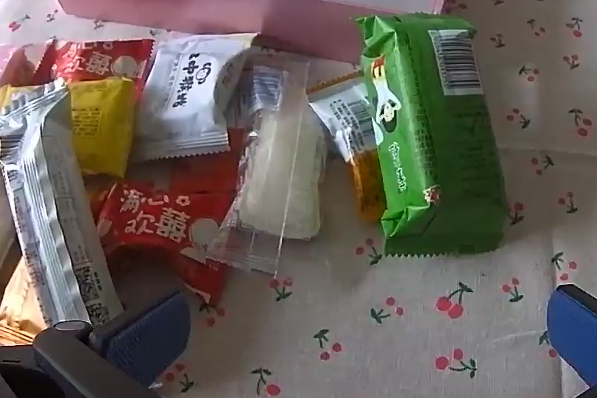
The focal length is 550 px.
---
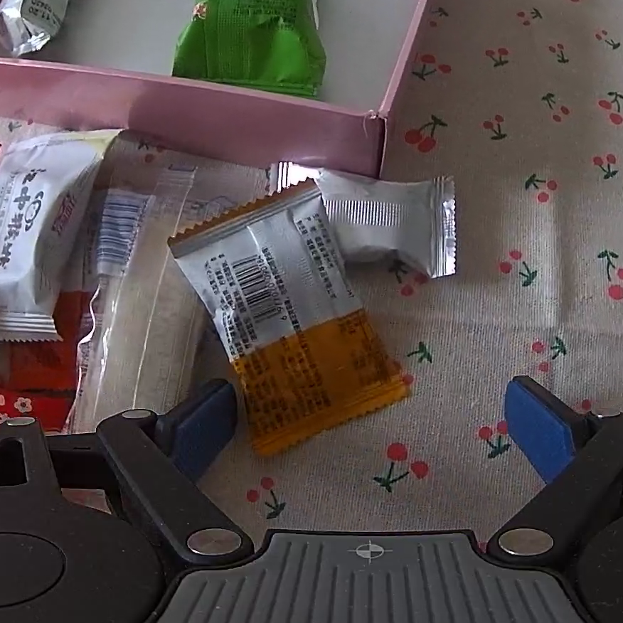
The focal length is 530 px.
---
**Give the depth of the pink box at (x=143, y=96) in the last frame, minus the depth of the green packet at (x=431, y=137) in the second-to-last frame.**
-2.5 inches

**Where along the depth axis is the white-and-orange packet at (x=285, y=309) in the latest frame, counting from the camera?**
Roughly 6.0 inches

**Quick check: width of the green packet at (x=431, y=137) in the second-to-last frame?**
Roughly 2.1 inches

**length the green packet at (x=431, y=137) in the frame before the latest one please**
Roughly 4.3 inches

